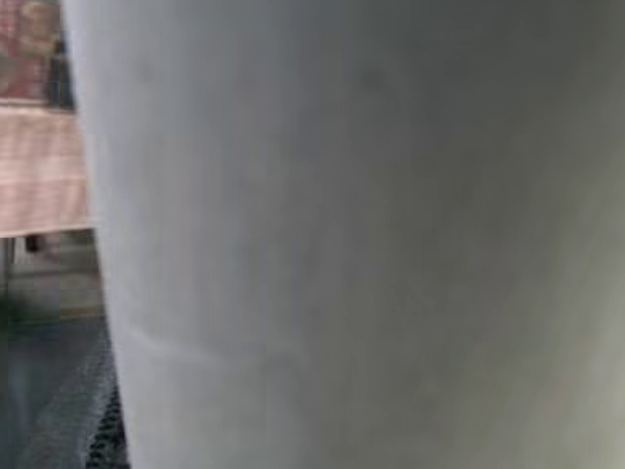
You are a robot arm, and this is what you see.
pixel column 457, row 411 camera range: 2 inches
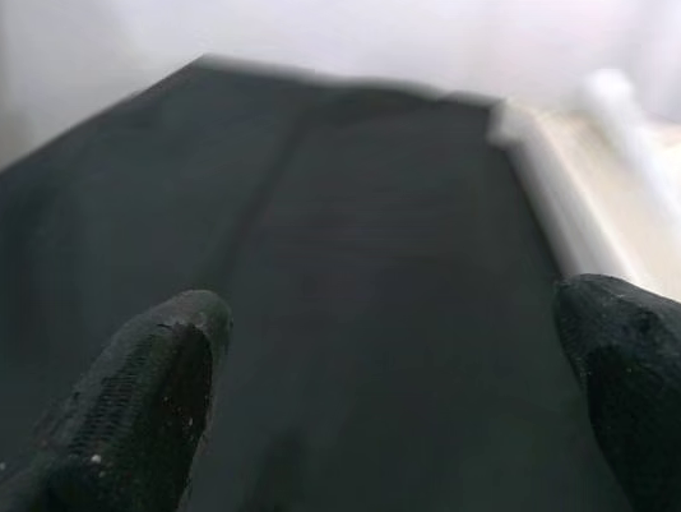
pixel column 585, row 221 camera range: 15 inches
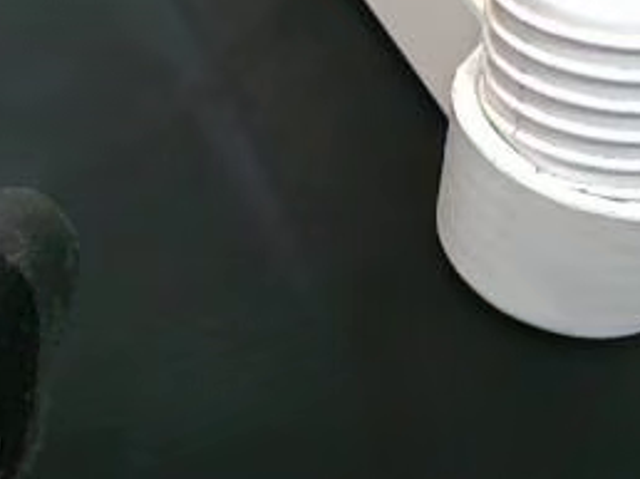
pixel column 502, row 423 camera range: 7 inches
